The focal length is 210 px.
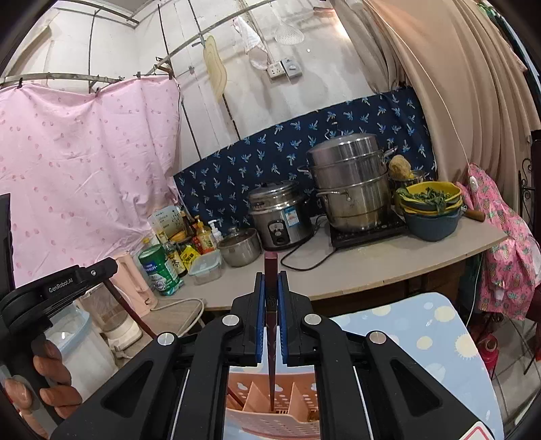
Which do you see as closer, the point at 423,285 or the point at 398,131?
the point at 423,285

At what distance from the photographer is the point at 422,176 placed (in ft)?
2.21

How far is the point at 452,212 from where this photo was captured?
0.45 meters

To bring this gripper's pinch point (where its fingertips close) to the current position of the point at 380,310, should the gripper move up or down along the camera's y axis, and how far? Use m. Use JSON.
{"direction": "down", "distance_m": 0.163}

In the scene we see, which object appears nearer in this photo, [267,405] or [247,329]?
[247,329]

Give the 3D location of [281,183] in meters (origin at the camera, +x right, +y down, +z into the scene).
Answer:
(0.041, -0.183, 0.865)

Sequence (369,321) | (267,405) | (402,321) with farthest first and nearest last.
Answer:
(369,321), (402,321), (267,405)

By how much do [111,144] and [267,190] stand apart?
0.84m

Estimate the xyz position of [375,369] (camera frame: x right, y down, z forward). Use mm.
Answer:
(32, 43, 48)

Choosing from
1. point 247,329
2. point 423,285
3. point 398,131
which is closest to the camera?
point 247,329

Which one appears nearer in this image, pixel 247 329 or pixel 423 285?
pixel 247 329

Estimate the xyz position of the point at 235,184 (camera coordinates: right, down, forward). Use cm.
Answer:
(-20.2, -23.4, 112.2)

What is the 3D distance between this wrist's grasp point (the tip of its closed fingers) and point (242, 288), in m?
0.61

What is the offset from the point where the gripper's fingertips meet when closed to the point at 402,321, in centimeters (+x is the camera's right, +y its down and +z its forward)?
(28.9, 17.2, 23.8)

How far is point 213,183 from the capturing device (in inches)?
45.17

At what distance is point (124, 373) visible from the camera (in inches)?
1.60

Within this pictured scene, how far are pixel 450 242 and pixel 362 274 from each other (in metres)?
0.33

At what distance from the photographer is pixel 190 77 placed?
1017 millimetres

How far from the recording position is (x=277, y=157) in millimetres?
1006

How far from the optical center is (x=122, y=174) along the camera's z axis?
83.6 cm

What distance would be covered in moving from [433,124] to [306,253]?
835 mm

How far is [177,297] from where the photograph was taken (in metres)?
0.77

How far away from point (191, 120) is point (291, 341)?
1381 millimetres

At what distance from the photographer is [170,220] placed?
1.12 m

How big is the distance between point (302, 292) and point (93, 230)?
2.722 feet

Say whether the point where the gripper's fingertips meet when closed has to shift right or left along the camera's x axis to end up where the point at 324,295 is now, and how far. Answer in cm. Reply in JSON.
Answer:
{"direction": "right", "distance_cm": 13.9}

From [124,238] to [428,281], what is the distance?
124.7 cm
